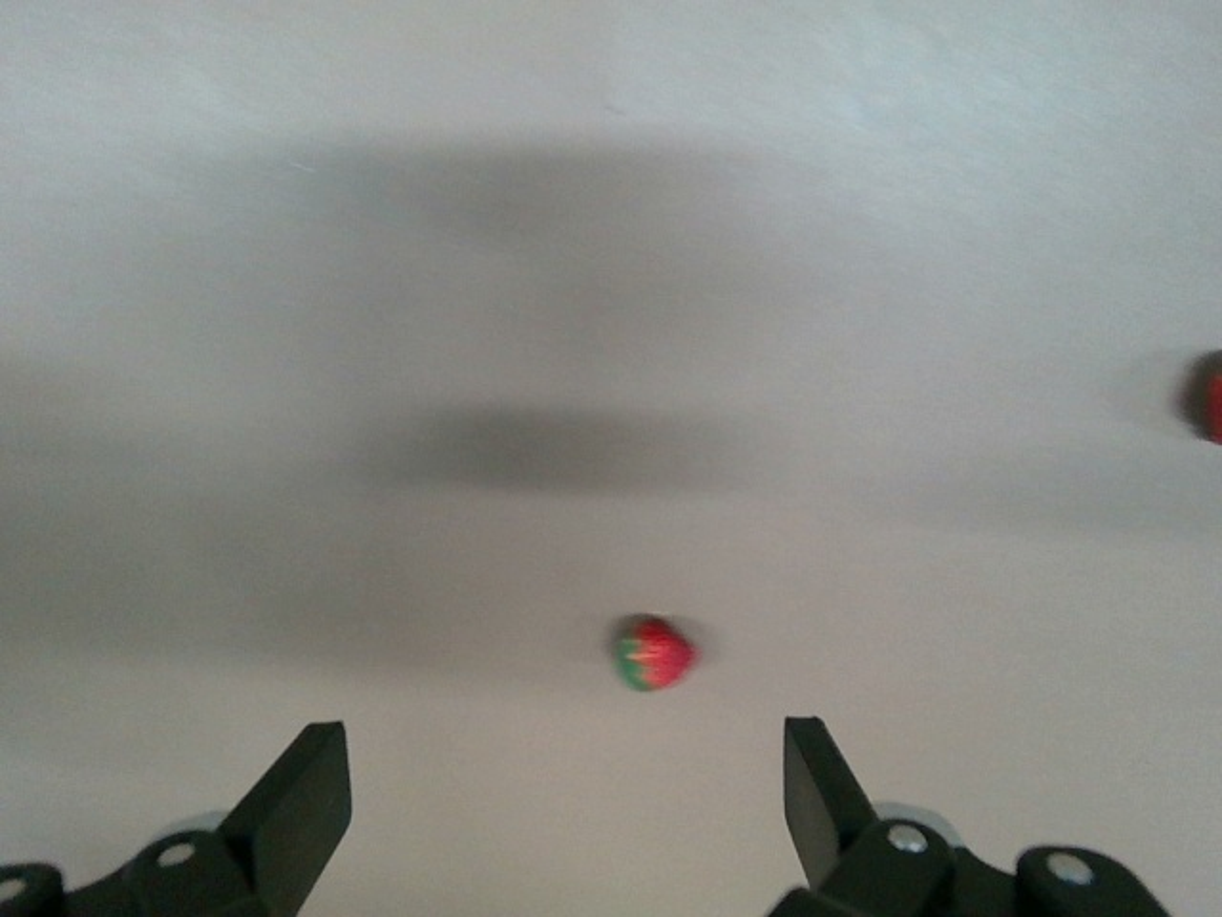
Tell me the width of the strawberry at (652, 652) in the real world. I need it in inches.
That'd be about 1.6 inches.
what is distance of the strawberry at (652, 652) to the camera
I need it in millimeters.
Looks like 343 millimeters.
